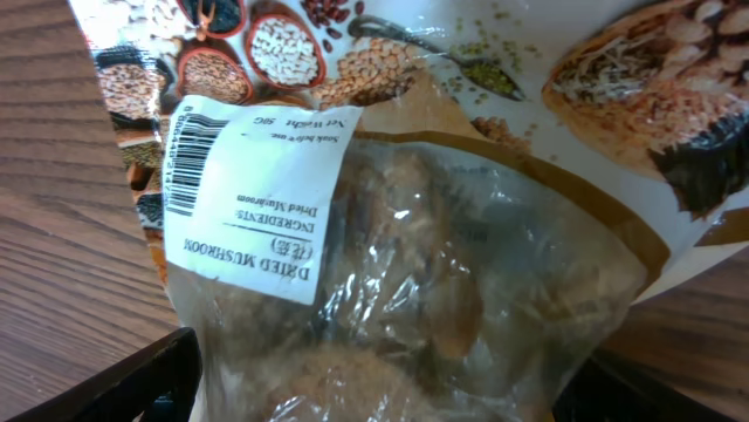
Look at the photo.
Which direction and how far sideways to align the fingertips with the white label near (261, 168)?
left 0.022 meters

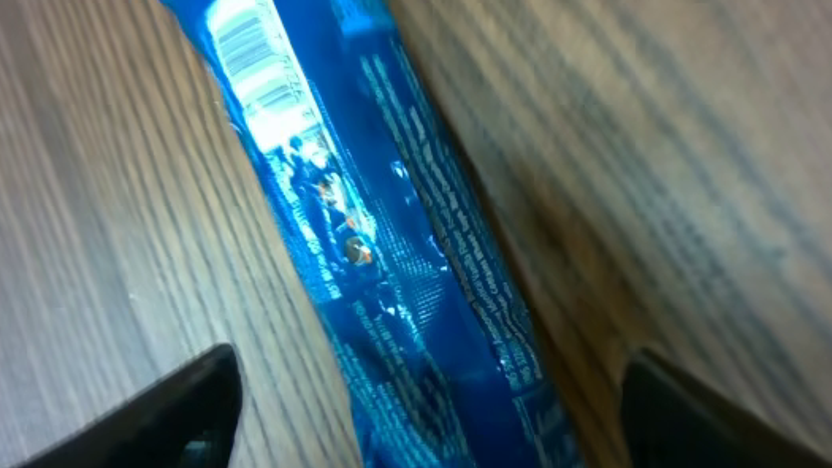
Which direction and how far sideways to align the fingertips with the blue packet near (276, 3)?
left 0.035 meters

